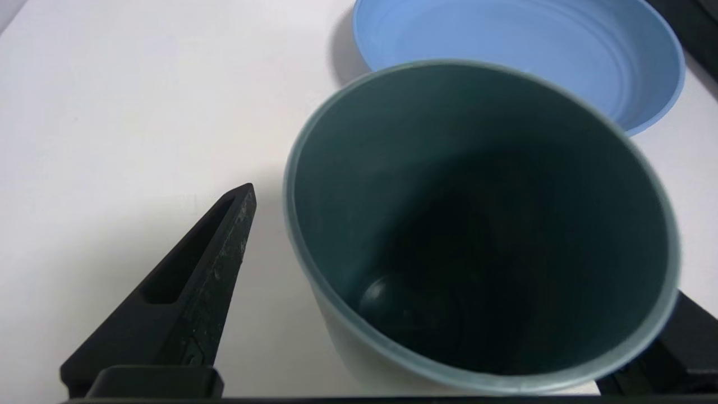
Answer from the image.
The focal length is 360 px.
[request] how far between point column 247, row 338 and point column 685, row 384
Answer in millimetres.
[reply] ~143 millimetres
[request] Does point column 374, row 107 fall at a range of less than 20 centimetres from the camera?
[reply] yes
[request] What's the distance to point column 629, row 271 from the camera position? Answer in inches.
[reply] ~3 inches
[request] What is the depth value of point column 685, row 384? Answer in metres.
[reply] ~0.06 metres
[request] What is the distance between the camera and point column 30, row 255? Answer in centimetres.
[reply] ~18 centimetres
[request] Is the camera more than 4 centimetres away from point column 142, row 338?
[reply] yes
